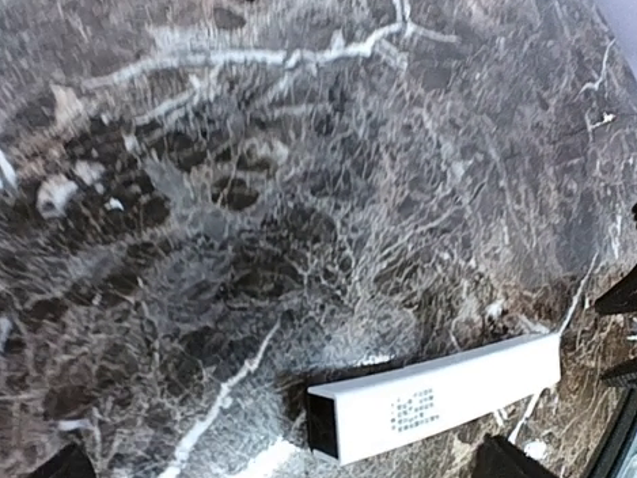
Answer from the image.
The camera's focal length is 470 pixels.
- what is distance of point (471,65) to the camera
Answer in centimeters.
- approx. 28.2 cm
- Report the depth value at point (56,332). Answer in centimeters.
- approx. 14.1 cm
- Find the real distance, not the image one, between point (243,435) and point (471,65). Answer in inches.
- approx. 10.1 in
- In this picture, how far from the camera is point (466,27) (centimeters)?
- approx. 28.9 cm
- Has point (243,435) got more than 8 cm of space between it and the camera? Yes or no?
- yes
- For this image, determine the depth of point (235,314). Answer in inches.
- approx. 6.9 in
